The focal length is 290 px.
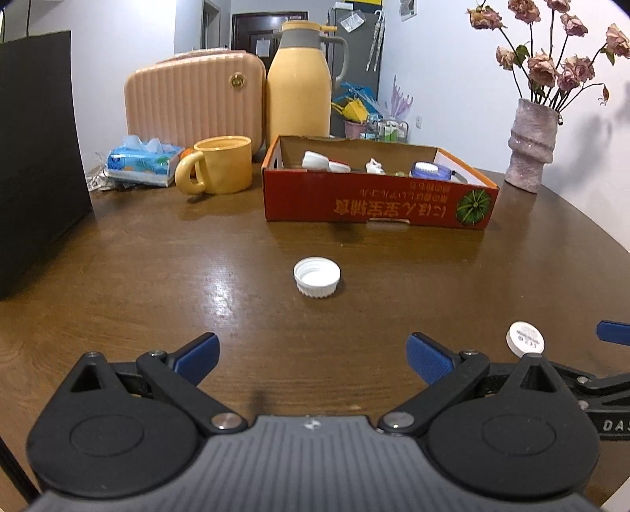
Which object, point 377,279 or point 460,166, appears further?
point 460,166

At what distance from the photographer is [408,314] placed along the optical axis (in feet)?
0.815

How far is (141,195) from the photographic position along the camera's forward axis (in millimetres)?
448

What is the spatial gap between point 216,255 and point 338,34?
3103mm

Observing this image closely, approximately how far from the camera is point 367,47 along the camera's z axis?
2.411 metres

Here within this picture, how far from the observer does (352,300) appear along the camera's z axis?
0.857 ft

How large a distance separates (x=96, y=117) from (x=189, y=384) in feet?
11.253

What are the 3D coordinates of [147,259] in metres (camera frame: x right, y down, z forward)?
(-0.190, -0.004, 0.297)

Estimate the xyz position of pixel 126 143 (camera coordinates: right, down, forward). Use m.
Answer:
(-0.357, -0.228, 0.442)

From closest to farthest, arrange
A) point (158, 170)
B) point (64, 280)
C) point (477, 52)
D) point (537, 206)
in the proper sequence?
1. point (64, 280)
2. point (158, 170)
3. point (537, 206)
4. point (477, 52)

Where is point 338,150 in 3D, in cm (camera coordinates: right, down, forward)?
(4.7, -21.6, 53.8)

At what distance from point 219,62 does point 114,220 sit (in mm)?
356

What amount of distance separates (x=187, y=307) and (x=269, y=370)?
9.8 cm

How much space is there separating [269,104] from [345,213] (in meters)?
0.337

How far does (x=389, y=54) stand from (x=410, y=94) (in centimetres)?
78.0

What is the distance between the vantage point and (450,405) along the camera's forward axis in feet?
0.219

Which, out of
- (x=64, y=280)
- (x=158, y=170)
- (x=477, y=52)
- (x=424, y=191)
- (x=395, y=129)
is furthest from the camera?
(x=395, y=129)

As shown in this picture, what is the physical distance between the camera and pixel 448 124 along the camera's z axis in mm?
1407

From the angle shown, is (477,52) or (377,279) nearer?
(377,279)

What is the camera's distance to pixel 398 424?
0.058 m

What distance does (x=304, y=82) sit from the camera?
502 mm

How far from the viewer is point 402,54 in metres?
1.927

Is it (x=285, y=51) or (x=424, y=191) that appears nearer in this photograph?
(x=424, y=191)
